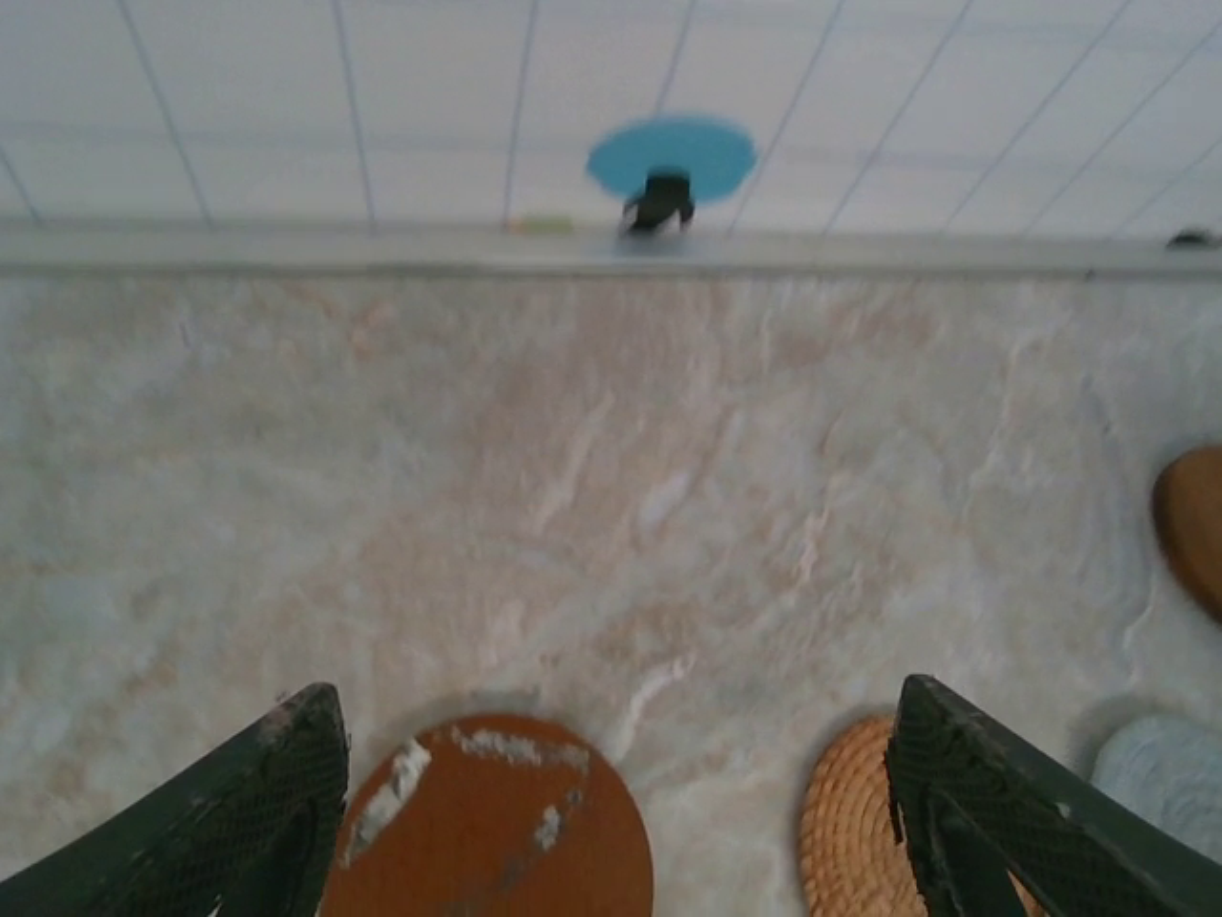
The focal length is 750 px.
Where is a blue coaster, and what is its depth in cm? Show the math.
Pixel: (707, 148)
Edge pixels: (589, 160), (755, 160)
Apparent size = 755 − 589 = 166 px
Actual size ≈ 8.9 cm
Depth = focal length × actual size ÷ apparent size = 750 × 8.9 ÷ 166 = 40.2 cm
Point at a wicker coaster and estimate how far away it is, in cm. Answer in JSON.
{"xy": [854, 868], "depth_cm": 27.3}
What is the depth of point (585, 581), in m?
0.309
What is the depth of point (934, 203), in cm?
44.3
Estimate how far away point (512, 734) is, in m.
0.267
